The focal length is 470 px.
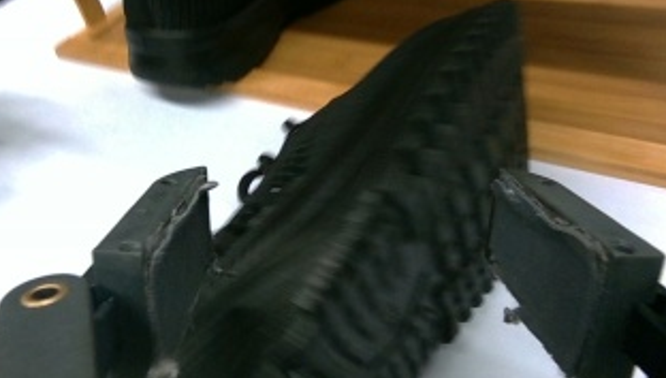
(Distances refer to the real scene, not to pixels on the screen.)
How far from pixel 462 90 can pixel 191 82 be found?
0.615 feet

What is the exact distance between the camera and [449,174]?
0.479 ft

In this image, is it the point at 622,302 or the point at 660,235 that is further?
the point at 660,235

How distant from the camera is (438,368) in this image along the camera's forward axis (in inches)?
7.02

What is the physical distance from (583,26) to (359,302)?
0.288m

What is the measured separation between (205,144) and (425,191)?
178mm

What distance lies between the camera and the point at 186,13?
0.266 m

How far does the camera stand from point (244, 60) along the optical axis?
0.301 metres

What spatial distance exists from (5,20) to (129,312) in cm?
51.0

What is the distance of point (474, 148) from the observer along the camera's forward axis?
6.11 inches

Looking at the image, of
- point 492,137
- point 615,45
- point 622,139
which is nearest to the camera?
point 492,137

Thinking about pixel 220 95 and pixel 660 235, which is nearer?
pixel 660 235

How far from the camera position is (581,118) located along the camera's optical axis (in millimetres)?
255

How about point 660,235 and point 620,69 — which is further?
point 620,69

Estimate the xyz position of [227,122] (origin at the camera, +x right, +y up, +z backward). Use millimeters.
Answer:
(-67, 42, -291)

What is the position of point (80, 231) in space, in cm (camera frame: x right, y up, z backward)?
(-13.5, -2.3, -24.1)

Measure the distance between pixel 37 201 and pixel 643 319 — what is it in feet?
0.944

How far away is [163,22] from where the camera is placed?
0.265 metres

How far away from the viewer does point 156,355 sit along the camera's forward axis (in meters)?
0.072

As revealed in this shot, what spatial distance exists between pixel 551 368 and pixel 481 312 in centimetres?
3.0

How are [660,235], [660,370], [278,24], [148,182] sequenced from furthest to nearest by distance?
[278,24] → [148,182] → [660,235] → [660,370]

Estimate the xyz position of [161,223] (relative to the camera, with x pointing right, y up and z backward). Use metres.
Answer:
(-0.028, -0.006, -0.075)

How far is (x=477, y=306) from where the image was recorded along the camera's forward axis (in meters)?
0.188
